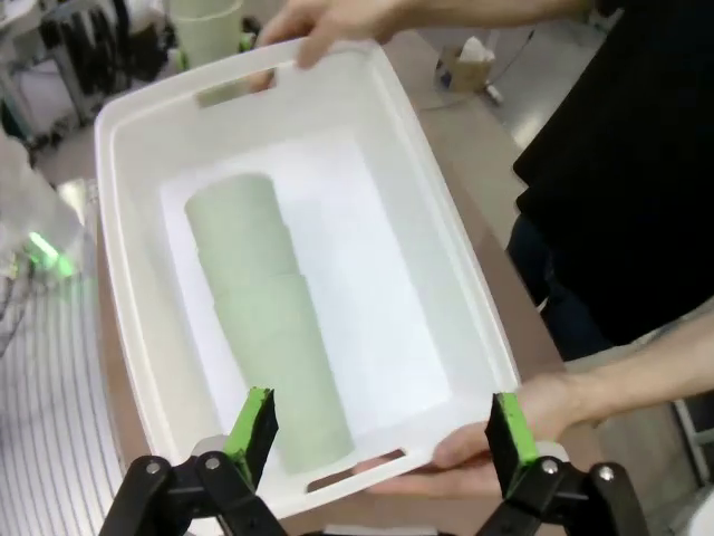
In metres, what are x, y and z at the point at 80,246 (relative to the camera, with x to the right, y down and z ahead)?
(-0.567, -0.074, 0.682)

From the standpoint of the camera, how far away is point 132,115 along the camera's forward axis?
0.916 ft

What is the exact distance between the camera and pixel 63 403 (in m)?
0.551

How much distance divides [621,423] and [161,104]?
186.6cm

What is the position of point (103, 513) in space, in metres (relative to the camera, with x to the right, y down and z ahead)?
(-0.415, 0.379, 0.480)

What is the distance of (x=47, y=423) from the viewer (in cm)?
53.0

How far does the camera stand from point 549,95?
236.3 cm

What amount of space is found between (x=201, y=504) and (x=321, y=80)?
1.137 feet

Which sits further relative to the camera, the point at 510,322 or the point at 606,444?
the point at 606,444

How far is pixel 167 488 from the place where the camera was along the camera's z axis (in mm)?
83

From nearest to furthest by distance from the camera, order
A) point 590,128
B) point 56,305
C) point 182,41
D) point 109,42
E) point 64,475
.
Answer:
point 182,41
point 590,128
point 64,475
point 56,305
point 109,42

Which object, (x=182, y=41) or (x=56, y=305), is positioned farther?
(x=56, y=305)

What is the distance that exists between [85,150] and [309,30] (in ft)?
7.166

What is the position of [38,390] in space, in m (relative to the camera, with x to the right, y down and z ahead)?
(-0.590, 0.201, 0.553)

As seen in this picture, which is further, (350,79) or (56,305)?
(56,305)

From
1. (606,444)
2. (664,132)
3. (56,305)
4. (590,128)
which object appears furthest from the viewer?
(606,444)

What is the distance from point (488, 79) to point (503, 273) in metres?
2.323

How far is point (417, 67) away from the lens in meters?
2.299

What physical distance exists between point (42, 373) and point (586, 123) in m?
0.991

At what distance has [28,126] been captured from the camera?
168.8 cm

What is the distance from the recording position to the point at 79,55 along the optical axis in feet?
5.448

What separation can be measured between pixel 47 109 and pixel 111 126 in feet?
7.781

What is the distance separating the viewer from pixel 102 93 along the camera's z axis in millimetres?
1864
